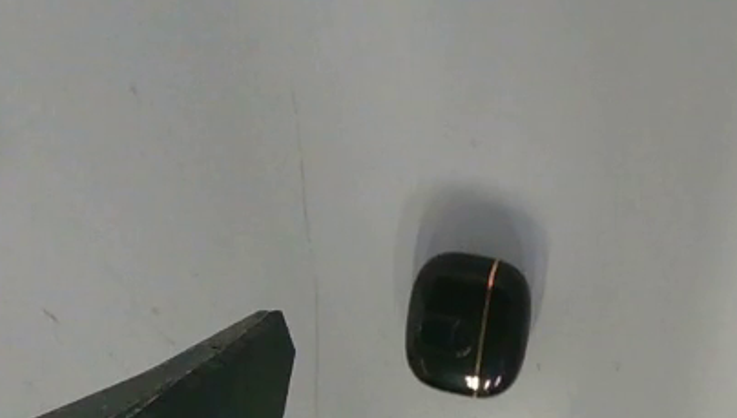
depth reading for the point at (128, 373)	357 millimetres
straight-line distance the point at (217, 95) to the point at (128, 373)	128 millimetres
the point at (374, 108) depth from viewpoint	296 millimetres
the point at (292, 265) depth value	321 millimetres
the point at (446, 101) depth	287 millimetres
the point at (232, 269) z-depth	330 millimetres
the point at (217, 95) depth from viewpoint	316 millimetres
